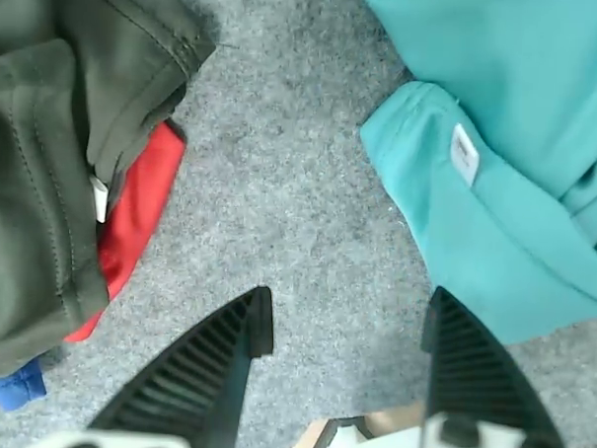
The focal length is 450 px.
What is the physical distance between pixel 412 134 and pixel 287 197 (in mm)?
54

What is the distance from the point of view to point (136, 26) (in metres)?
0.132

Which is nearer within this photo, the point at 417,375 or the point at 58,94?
the point at 58,94

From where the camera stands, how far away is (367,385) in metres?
0.222

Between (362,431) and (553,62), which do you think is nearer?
(553,62)

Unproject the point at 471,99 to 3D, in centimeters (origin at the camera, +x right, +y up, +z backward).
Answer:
(6.3, 4.5, -16.5)

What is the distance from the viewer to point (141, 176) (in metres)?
0.159

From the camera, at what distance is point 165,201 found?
0.558 feet

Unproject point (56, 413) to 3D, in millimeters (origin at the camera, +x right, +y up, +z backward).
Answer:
(-112, -88, -208)

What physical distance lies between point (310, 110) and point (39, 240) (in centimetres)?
10.0

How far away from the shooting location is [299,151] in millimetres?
174

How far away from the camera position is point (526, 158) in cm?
16.8

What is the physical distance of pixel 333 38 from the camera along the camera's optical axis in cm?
16.0

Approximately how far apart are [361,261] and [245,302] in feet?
0.283

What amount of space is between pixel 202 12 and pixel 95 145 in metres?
0.058

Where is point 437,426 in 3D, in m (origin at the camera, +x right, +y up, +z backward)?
(0.024, -0.035, -0.080)

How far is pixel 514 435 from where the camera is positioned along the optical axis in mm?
77

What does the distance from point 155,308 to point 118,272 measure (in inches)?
1.42

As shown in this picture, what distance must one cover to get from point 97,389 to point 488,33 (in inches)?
8.51

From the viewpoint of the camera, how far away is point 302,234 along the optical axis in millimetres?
189

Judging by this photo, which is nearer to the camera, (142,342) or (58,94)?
(58,94)
